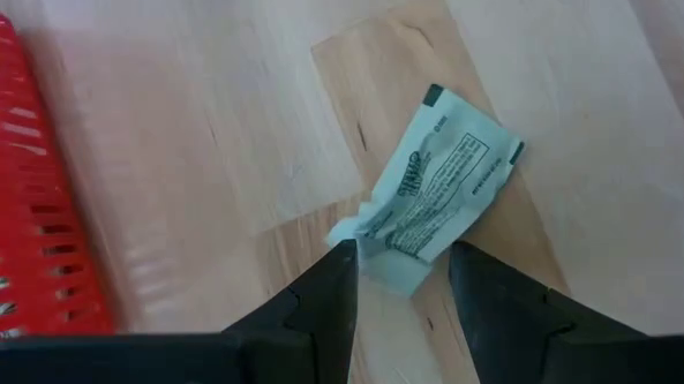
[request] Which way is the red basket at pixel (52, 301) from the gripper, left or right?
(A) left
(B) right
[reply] (A)
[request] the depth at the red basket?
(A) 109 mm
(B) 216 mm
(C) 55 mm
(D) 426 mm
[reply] (A)
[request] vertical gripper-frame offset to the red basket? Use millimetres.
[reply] Down by 13 mm
